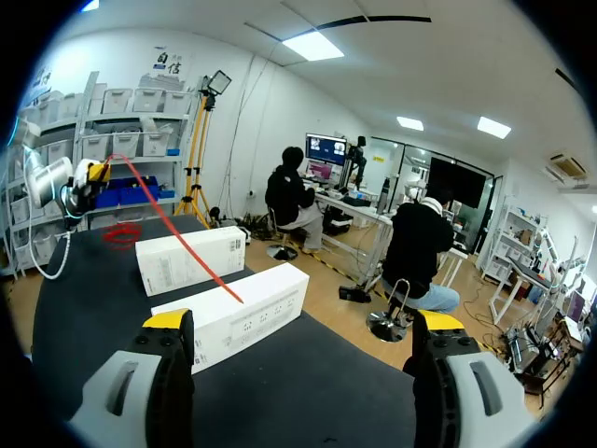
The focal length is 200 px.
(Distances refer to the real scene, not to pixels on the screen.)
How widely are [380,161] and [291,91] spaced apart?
358.0 centimetres

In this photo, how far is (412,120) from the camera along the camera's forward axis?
337.2 centimetres

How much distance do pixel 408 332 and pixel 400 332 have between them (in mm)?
112

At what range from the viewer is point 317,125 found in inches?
141.64

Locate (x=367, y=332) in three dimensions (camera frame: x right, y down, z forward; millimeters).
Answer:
(498, 819, 1338)

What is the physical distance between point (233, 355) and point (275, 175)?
1773 millimetres

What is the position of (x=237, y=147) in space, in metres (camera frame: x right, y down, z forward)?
(-0.945, -1.147, 2.522)

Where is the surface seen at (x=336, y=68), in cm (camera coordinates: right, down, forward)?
(48.7, -240.3, 220.3)

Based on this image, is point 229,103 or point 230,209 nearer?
point 229,103

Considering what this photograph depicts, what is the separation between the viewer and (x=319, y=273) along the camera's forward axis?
204.1cm

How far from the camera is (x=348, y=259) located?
2.474 metres

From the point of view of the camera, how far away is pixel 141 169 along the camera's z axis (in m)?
1.581

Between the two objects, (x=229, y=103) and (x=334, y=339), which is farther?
(x=229, y=103)

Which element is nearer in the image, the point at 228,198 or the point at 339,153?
the point at 339,153

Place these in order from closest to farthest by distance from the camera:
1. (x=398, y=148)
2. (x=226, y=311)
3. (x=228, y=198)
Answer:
(x=226, y=311) → (x=228, y=198) → (x=398, y=148)

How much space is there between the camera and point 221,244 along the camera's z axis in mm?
439

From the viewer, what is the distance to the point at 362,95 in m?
3.048

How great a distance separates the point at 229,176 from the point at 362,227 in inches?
107.78

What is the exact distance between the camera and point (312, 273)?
6.716ft

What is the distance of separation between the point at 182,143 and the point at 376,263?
2.449 meters

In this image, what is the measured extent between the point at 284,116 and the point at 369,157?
349.2 cm

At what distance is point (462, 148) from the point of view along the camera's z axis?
11.400ft

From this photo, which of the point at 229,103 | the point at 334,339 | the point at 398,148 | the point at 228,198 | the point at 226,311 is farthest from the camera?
the point at 398,148
